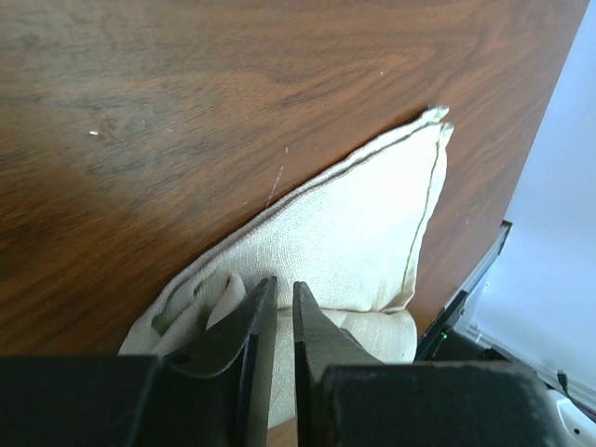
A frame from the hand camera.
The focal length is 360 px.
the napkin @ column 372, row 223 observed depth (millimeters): 208
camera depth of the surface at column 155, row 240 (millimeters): 107
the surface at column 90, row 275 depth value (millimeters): 96
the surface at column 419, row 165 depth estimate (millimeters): 221
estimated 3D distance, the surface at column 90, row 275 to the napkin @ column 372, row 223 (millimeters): 149
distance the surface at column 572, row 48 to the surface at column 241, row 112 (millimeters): 584
